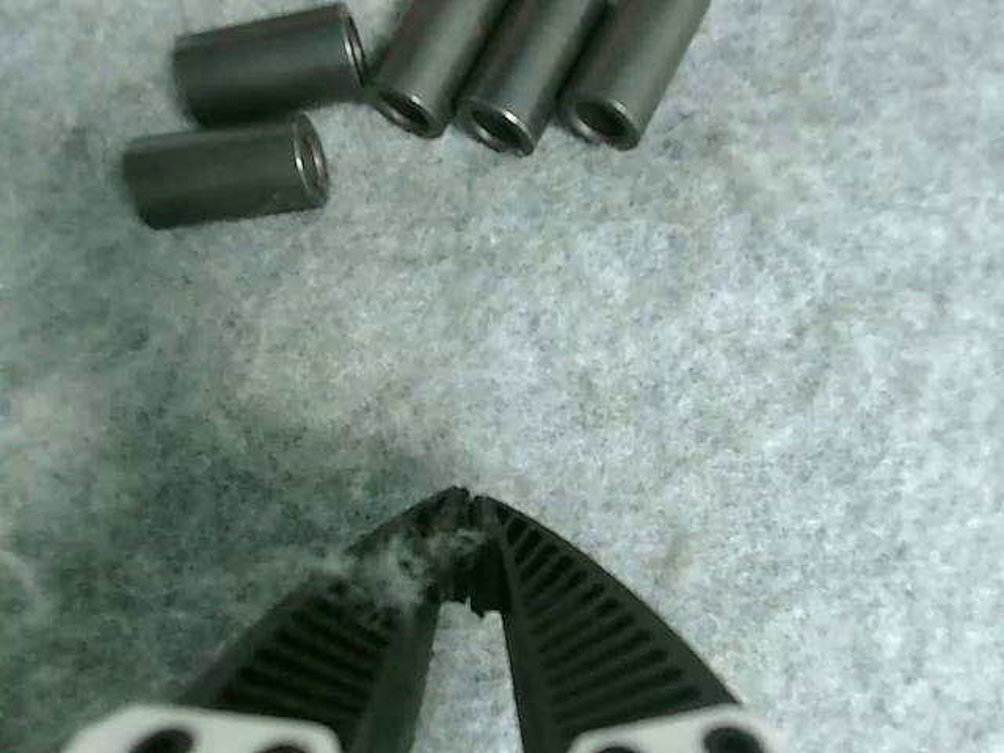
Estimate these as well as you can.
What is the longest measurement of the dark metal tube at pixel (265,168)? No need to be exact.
I'd put the dark metal tube at pixel (265,168) at 4 centimetres.

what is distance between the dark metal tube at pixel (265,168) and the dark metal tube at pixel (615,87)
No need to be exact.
Around 6 centimetres, point to point.

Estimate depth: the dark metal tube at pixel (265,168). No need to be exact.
Depth: 13 centimetres.

